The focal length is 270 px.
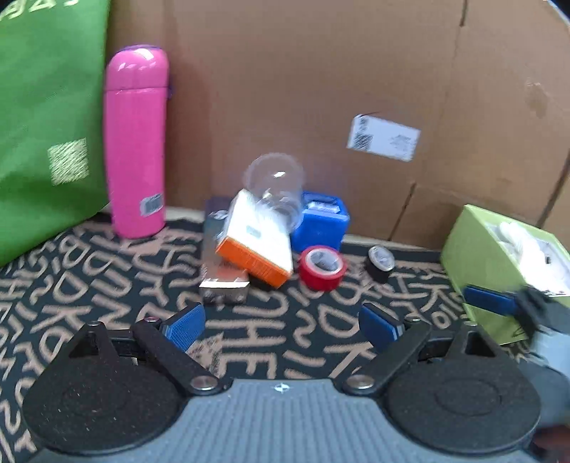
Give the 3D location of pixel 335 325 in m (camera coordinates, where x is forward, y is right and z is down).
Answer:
(0.214, 0.045, 0.072)

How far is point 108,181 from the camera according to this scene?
224 millimetres

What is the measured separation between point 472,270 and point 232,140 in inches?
12.31

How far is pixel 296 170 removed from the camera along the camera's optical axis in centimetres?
28.4

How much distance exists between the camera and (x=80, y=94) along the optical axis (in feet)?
0.563

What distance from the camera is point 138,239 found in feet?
0.831

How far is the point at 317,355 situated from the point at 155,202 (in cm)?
21.1

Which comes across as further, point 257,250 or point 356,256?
point 356,256

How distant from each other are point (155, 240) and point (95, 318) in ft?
0.366

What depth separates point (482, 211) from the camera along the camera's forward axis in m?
0.278

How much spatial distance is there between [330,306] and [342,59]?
23.8cm

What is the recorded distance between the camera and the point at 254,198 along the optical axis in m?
0.293

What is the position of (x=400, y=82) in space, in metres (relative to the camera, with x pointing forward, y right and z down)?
(0.219, 0.122, -0.164)

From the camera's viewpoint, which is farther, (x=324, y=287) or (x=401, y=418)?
(x=324, y=287)

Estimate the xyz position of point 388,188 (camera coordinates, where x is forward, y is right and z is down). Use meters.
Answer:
(0.296, 0.127, -0.063)

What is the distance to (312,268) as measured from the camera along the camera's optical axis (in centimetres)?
24.2

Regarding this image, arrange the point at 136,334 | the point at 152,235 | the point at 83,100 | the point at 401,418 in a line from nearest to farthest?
the point at 401,418 < the point at 136,334 < the point at 83,100 < the point at 152,235

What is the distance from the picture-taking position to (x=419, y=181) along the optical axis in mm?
288

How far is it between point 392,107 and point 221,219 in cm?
21.7

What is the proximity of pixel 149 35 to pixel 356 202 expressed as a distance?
1.015 feet

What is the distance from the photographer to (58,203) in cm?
20.4

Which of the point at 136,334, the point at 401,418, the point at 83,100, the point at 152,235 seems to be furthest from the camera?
the point at 152,235

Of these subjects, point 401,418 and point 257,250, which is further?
point 257,250
